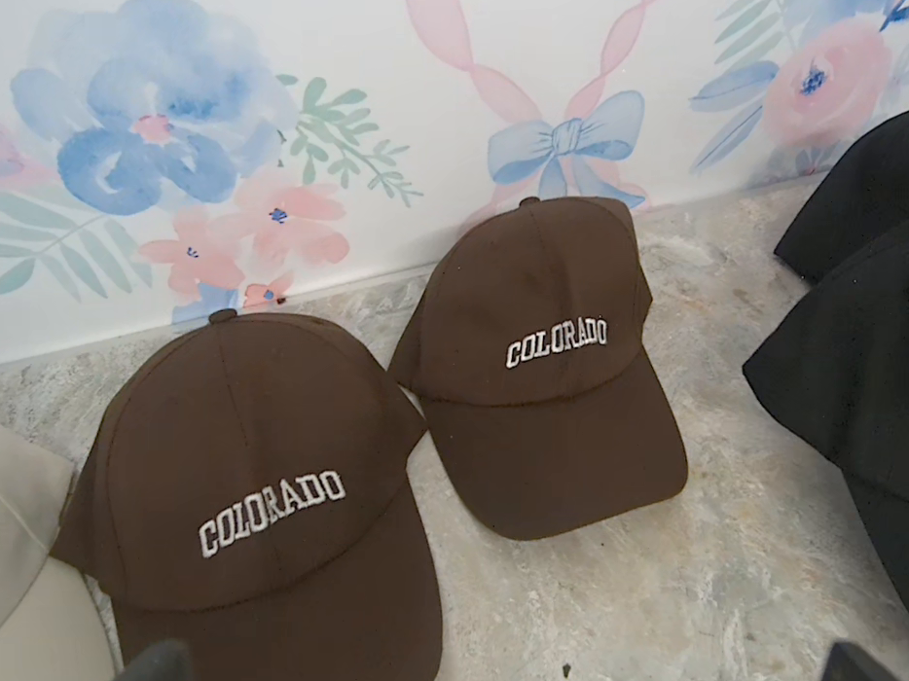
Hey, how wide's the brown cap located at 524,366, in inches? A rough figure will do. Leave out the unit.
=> 6
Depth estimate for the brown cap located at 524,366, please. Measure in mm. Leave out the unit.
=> 422
